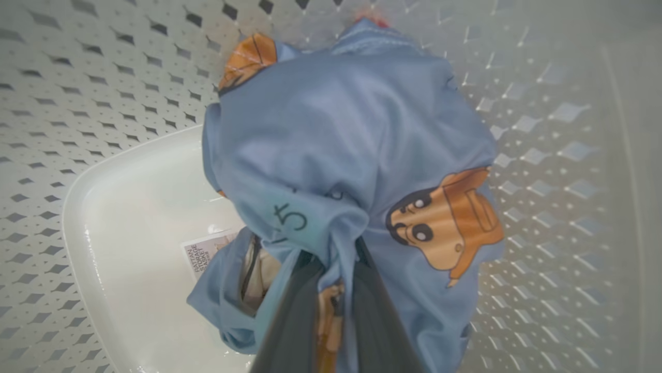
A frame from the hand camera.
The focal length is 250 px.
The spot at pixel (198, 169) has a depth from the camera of 13 centimetres.
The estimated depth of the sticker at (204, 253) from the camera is 14 centimetres.
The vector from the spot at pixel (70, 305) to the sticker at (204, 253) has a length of 7 centimetres.
